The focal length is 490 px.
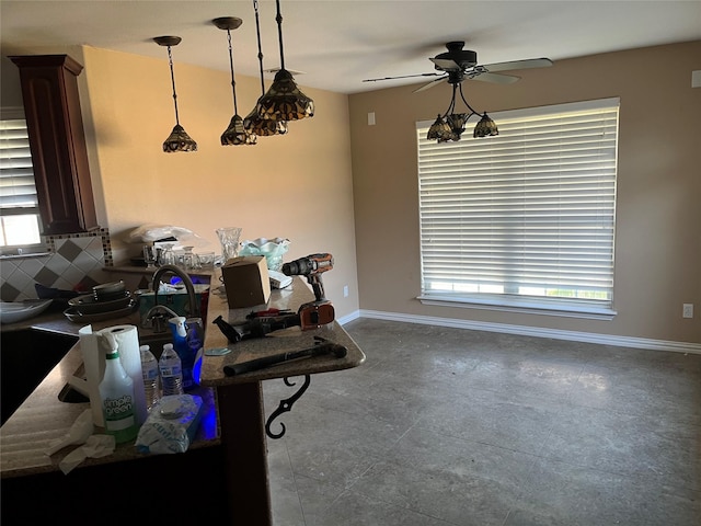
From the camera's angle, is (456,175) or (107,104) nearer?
(107,104)

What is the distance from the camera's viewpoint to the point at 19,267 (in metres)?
3.30

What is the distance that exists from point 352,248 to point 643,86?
126 inches

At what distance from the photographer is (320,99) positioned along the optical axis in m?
5.13

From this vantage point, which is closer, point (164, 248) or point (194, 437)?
point (194, 437)

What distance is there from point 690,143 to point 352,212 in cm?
325

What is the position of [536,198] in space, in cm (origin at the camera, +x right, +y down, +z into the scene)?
(176, -61, 467)

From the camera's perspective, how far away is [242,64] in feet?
12.9

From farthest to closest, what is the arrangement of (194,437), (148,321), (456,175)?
(456,175), (148,321), (194,437)

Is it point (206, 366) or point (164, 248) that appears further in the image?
point (164, 248)

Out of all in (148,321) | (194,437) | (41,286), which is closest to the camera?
(194,437)

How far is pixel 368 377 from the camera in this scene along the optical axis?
13.2ft

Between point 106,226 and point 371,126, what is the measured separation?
304cm

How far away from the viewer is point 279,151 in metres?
4.75

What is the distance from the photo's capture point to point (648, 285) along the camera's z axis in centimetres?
429

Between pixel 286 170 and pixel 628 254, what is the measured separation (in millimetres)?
3220

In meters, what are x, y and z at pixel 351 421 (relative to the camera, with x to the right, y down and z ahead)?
(0.00, 1.07, 3.31)

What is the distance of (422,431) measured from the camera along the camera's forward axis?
10.3 feet

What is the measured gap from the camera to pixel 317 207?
205 inches

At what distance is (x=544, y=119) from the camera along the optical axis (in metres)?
4.52

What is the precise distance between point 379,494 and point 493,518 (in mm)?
567

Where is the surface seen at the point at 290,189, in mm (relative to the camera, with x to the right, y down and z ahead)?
(-592, -734, 4883)

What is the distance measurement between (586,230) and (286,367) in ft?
12.9
